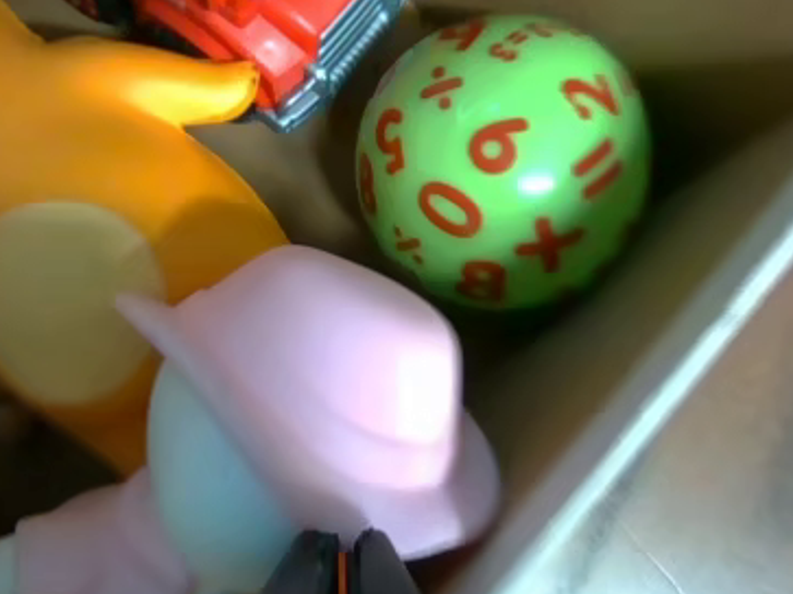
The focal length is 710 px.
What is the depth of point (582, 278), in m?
0.156
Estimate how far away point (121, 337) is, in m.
0.131
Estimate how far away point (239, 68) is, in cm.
15.4
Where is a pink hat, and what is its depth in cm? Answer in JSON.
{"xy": [313, 350], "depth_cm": 10.4}
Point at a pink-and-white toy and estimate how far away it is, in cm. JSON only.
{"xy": [313, 435], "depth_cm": 10.1}
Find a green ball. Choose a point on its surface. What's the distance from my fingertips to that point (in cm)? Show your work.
Where the fingertips would meet: pixel (322, 569), depth: about 9.5 cm
Green ball: pixel (503, 167), depth: about 14.0 cm
Forward = object depth - fingertip depth = 14.0 - 9.5 = 4.5 cm
Right of the fingertips: about 3.5 cm
Down from the fingertips: about -6.3 cm
Total distance = sqrt(forward^2 + right^2 + down^2) = sqrt(4.5^2 + 3.5^2 + (-6.3)^2) = 8.5 cm
